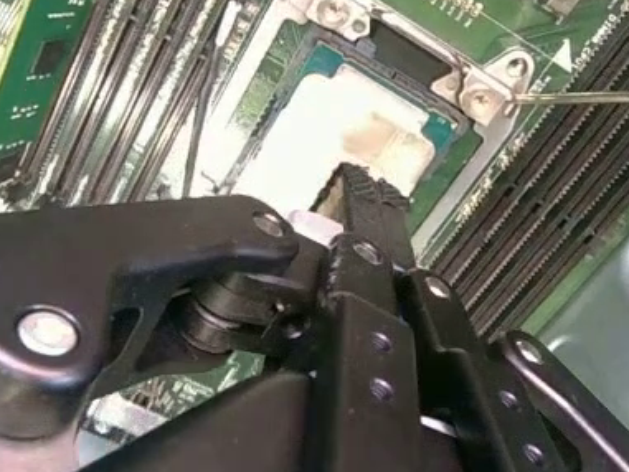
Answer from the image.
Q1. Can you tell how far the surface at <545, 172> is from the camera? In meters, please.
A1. Approximately 0.192 m

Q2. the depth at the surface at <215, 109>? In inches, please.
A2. Approximately 7.3 in

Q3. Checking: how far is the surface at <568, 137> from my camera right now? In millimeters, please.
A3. Approximately 189 mm

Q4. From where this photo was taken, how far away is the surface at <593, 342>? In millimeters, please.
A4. Approximately 197 mm

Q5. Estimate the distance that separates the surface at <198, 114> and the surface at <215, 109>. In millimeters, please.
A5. Approximately 5 mm

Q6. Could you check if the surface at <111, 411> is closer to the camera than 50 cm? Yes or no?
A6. Yes

